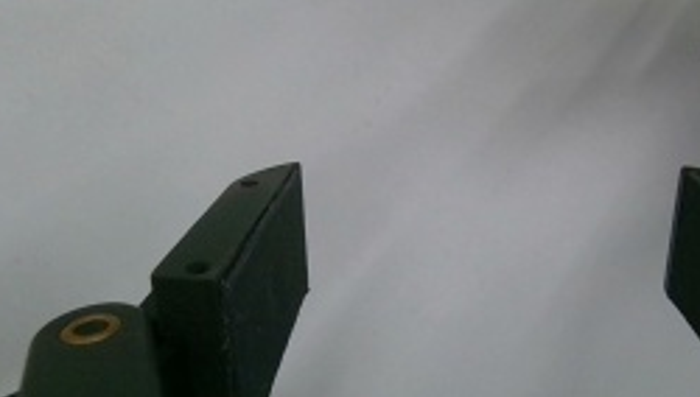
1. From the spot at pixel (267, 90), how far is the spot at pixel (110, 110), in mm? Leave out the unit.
45
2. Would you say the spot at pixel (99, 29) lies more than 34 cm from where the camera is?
no
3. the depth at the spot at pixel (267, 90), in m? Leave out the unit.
0.197
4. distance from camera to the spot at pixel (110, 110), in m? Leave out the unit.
0.183
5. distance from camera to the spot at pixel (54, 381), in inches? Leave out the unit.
2.6
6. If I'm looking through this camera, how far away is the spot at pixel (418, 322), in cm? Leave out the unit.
17.5
